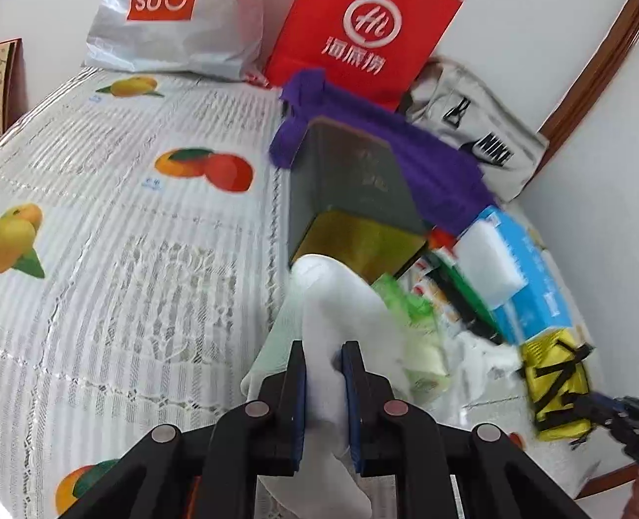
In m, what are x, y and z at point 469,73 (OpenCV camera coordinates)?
(0.260, -0.331, 0.412)

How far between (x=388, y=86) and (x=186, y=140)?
1.133 ft

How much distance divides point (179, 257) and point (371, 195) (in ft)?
0.408

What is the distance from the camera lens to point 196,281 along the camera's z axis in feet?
0.548

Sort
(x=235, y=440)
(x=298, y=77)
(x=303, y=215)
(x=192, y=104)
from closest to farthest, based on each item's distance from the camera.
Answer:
(x=235, y=440)
(x=303, y=215)
(x=192, y=104)
(x=298, y=77)

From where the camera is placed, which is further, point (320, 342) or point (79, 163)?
point (79, 163)

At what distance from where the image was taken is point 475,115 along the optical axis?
445mm

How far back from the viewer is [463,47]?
0.466 m

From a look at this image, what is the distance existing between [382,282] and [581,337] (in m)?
0.469

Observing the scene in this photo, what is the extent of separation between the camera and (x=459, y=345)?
22.6 centimetres

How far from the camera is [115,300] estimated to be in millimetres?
136

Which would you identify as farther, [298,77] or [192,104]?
[298,77]

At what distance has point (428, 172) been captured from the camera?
407 millimetres

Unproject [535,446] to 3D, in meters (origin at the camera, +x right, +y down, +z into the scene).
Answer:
(0.202, 0.172, 0.188)

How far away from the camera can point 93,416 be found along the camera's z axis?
9.6 cm

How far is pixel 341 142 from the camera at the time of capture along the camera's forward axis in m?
0.214

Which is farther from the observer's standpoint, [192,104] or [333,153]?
[192,104]

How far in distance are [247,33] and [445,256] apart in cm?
37.3

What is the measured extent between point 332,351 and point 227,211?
5.60 inches

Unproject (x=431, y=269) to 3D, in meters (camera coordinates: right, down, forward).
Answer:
(0.101, 0.009, 0.260)

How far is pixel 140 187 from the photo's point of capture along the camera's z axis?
0.190m

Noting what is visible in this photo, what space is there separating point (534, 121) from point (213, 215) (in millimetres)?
854

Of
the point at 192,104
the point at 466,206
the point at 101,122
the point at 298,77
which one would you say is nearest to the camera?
the point at 101,122
